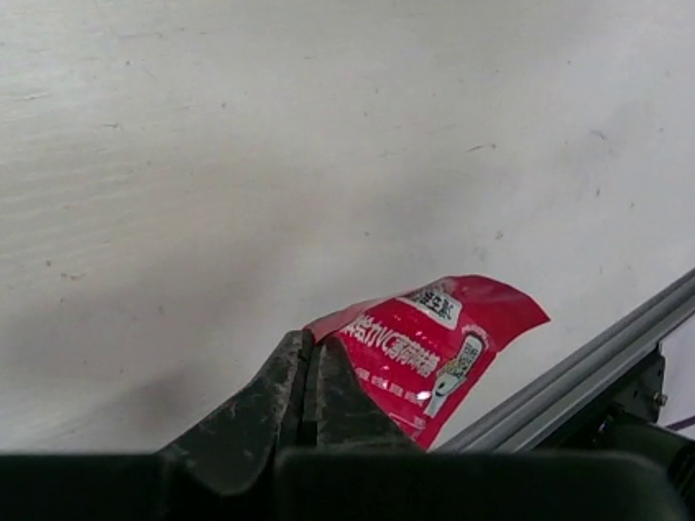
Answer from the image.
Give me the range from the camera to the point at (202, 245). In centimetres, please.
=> Approx. 22.3 cm.
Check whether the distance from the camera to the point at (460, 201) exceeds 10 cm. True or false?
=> True.
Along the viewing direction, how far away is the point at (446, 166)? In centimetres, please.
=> Approx. 30.0 cm.
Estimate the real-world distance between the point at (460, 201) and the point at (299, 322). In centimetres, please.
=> Approx. 10.5 cm.
